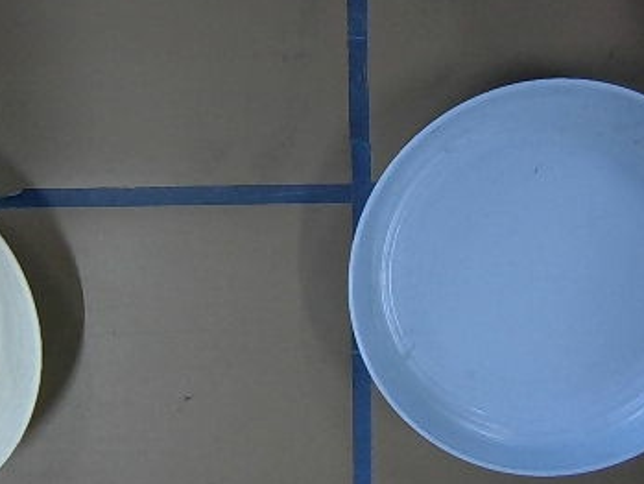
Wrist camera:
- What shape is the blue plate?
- Round
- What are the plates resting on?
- A brownish-grey surface with blue tape
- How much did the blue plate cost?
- Can't tell from the photo
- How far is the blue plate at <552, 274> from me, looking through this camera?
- 17.5 inches
